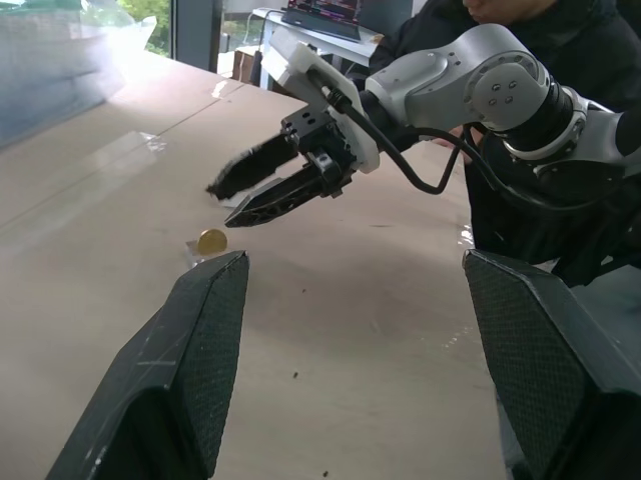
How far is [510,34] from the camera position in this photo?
0.850ft

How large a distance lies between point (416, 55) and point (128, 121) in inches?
14.18

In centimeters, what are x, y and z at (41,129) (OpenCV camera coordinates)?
(-28.5, -11.3, 39.5)

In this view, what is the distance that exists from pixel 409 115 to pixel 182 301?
0.781ft

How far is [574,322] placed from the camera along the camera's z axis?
6.4 centimetres

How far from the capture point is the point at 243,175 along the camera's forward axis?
305 mm

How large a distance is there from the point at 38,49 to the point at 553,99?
442 mm

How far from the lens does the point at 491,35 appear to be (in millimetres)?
258

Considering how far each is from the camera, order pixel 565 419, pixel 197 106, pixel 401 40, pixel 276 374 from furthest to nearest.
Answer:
pixel 401 40 → pixel 197 106 → pixel 276 374 → pixel 565 419

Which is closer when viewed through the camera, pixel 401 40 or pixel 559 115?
pixel 559 115

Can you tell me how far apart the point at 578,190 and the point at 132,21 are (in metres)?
0.505

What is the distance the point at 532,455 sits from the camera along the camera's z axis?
0.227 ft

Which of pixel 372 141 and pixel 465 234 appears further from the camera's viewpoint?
pixel 465 234

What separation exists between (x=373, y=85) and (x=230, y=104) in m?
0.354

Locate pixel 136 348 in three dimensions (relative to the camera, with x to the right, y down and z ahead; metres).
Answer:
(-0.030, 0.018, 0.063)

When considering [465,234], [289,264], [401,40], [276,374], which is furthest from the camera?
[401,40]

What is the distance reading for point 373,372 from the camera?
0.267 metres

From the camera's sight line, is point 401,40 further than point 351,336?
Yes

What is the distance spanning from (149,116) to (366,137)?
0.350m

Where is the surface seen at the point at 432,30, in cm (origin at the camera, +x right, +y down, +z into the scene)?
(23.8, -45.7, 84.8)

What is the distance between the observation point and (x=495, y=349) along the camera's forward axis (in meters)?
0.085

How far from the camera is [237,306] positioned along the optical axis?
0.093 metres

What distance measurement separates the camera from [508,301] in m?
0.080
